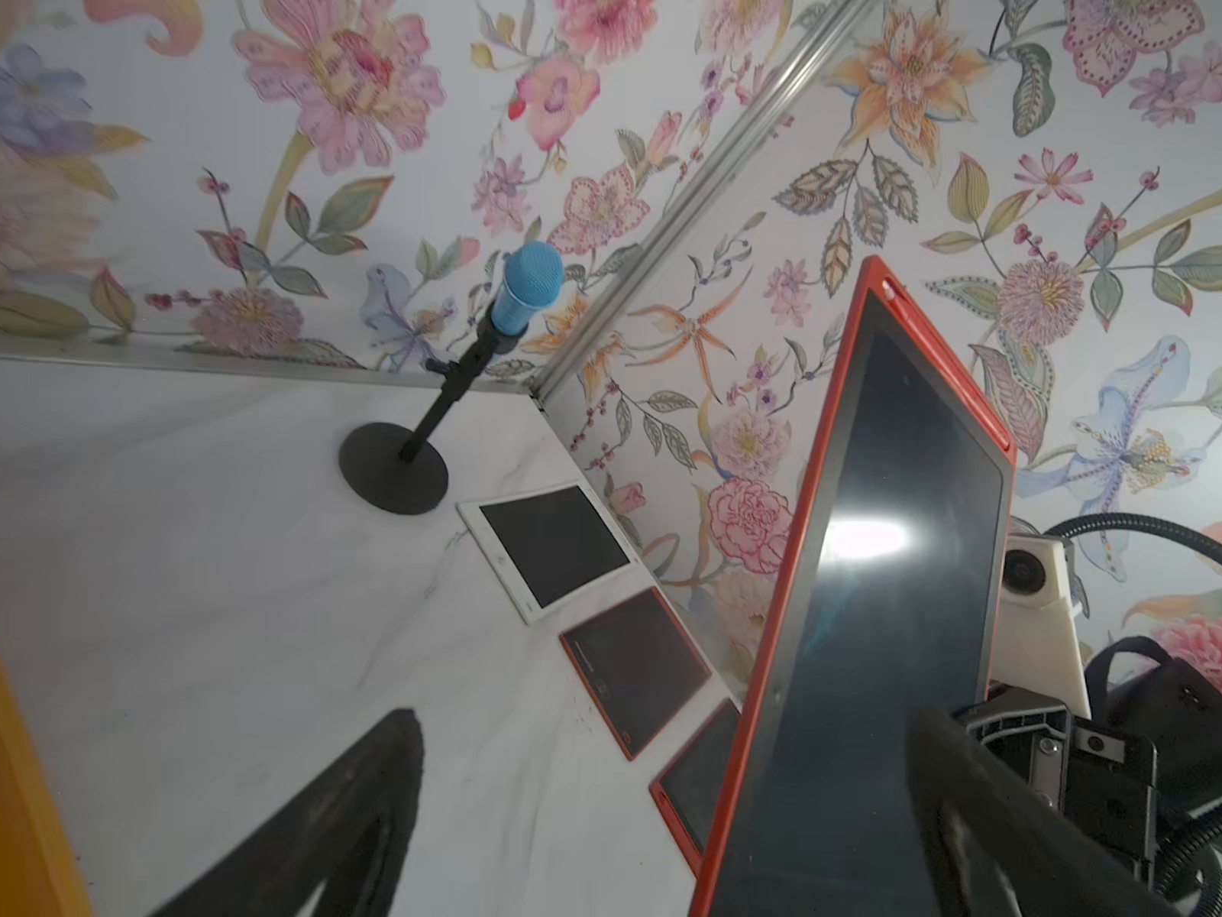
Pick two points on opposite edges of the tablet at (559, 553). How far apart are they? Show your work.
True size: about 14.4 cm
Edges: (525, 493), (582, 592)
Size in pixels = sqrt((582 - 525)^2 + (592 - 493)^2) = 114 px
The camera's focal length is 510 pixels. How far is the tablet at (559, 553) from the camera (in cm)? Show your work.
Depth = focal length * true size / size in pixels = 510 * 14.4 / 114 = 64.4 cm
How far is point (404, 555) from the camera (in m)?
0.495
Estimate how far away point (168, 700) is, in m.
0.309
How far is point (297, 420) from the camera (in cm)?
50.8
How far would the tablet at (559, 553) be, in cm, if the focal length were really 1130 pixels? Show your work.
Depth = focal length * true size / size in pixels = 1130 * 14.4 / 114 = 142.7 cm
